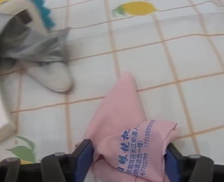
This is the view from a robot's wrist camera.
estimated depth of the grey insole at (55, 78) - 20.5 cm
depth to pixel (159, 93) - 18.9 cm
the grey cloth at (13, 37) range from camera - 20.3 cm
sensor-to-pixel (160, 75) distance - 19.8 cm
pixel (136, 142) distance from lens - 13.0 cm
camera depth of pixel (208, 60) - 20.0 cm
